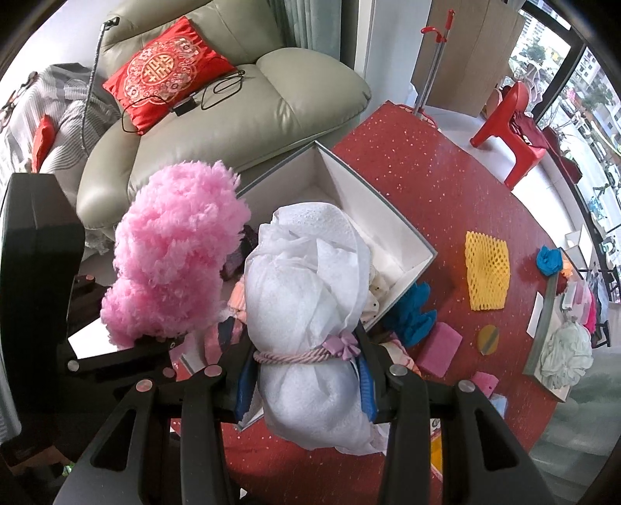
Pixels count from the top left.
Q: Which one is more in the foreground, the spot at pixel (x=261, y=195) or the spot at pixel (x=155, y=104)?
A: The spot at pixel (x=261, y=195)
Q: Distance from the spot at pixel (x=155, y=104) to the spot at pixel (x=212, y=143)?
A: Approx. 34.8 cm
Q: What distance is there between the spot at pixel (x=274, y=336) and the spot at pixel (x=276, y=342)?
A: Approx. 0.2 cm
Q: What is the distance between the camera and the spot at pixel (x=451, y=356)?
A: Approx. 26.0 cm
Q: dist the spot at pixel (x=451, y=356) to the spot at pixel (x=261, y=195)?
A: Approx. 32.3 cm
Q: Tell me how far into the scene the spot at pixel (x=274, y=336) sits, measured from the camera.
A: Approx. 9.2 cm
Q: Range to the spot at pixel (x=303, y=349)?
A: Approx. 9.0 cm
Q: the camera and the spot at pixel (x=212, y=143) less than 39 cm apart?
A: No
